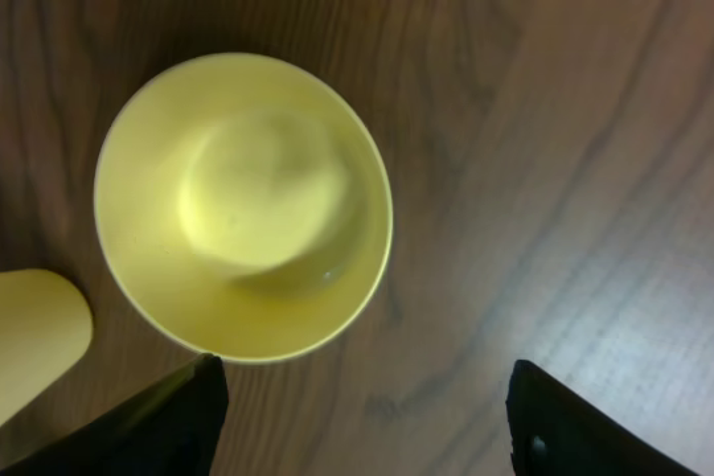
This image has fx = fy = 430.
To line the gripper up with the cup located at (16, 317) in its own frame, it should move 0.15 metres to the left and 0.04 metres down.
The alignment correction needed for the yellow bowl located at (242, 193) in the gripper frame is 0.06 metres to the left and 0.00 metres up.
